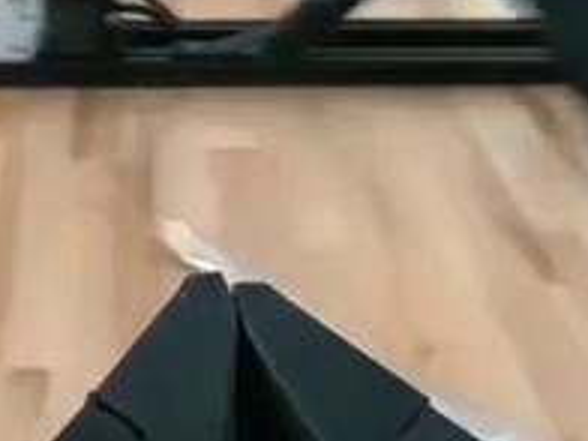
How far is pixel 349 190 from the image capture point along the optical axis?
0.59 metres

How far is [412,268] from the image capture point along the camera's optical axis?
532mm

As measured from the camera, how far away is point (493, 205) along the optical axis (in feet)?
1.93

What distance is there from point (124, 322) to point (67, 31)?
26.3 cm

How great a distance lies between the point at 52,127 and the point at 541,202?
0.997 feet

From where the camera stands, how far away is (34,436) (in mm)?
411

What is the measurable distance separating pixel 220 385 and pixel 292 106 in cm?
59.5

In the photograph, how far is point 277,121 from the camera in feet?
2.14

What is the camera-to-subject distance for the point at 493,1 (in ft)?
2.68

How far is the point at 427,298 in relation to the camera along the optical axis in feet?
1.69

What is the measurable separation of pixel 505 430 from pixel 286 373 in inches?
14.99

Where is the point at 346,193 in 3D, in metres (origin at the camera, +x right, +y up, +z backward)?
(0.028, 0.017, -0.587)

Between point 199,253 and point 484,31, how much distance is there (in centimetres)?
33.2

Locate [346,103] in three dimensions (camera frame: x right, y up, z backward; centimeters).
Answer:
(3.3, 8.1, -67.8)

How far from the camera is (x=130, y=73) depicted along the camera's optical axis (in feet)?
2.19

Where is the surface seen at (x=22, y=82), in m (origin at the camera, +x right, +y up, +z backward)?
(-0.191, 0.097, -0.659)

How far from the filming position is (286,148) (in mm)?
623
